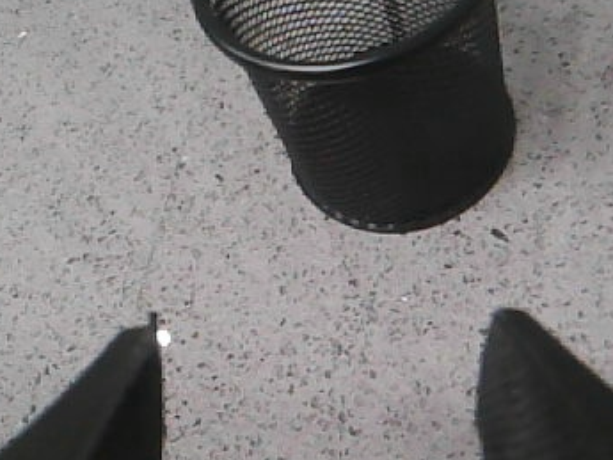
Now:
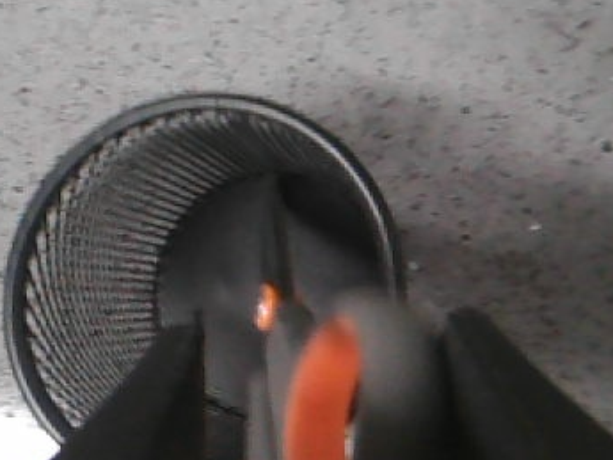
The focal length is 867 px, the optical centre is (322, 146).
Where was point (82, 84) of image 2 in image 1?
hidden
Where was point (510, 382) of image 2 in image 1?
on the gripper
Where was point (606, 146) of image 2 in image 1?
out of view
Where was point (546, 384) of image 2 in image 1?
on the gripper
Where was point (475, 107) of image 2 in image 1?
out of view
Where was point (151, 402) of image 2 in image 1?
on the gripper
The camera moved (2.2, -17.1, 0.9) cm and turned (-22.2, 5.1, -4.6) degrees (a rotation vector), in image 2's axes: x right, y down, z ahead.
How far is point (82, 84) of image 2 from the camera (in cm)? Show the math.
In image 1: hidden, so can't triangulate
Depth by eye ~ 30.6 cm
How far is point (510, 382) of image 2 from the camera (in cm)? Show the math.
In image 1: it moves with the camera, so can't triangulate
Depth by eye ~ 9.2 cm
